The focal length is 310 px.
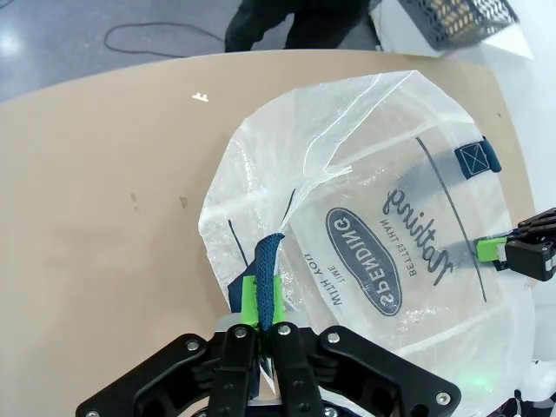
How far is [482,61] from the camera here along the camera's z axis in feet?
3.610

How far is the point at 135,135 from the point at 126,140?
0.49 inches

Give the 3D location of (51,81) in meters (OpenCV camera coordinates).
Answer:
(-1.066, -0.657, 1.048)

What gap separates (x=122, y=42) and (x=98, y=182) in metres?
1.302

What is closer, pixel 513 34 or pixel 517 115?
pixel 513 34

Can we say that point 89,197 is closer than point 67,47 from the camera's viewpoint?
Yes

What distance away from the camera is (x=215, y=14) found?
1.341 metres

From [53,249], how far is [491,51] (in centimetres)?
162.0

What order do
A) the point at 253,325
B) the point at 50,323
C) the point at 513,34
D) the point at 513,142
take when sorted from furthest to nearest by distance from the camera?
the point at 513,34 → the point at 513,142 → the point at 50,323 → the point at 253,325

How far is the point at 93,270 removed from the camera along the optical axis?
30.9 centimetres

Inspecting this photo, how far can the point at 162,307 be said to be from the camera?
333 mm

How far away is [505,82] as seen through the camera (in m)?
1.033

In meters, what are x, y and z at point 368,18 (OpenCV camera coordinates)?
(0.561, -1.367, 1.722)

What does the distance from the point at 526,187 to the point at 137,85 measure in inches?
33.41

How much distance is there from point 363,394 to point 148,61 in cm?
151.9

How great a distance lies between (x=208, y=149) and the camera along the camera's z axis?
0.370 meters

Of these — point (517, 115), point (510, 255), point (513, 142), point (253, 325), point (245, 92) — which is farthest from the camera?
point (517, 115)

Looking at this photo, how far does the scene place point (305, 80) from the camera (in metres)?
0.429

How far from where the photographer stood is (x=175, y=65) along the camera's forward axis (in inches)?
14.34

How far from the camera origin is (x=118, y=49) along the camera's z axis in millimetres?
1164

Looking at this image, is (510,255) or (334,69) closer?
(510,255)

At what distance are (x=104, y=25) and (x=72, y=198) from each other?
142.1 cm

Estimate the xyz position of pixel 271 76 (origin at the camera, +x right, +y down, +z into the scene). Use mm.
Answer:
(-18, -210, 410)
